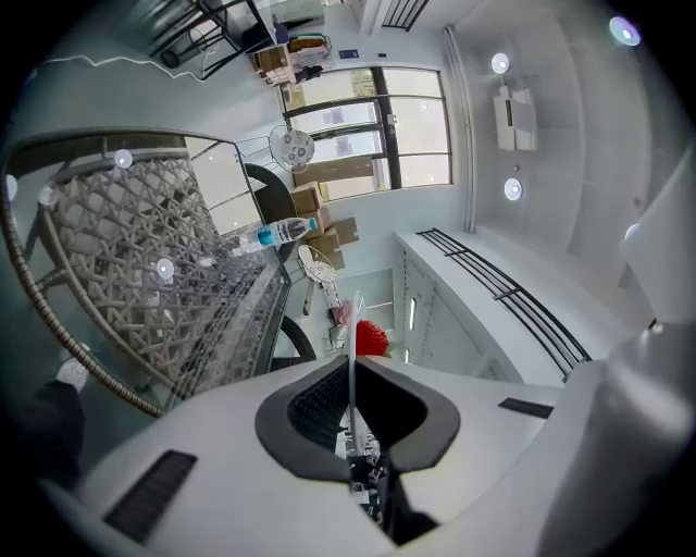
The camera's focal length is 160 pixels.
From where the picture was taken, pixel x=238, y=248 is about 397 mm away.
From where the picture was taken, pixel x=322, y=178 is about 3479 mm away.
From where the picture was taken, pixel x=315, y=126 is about 3074 mm away.
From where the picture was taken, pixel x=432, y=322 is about 3566 mm away.
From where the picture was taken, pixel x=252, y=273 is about 445 mm away.
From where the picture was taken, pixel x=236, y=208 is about 407 mm away.
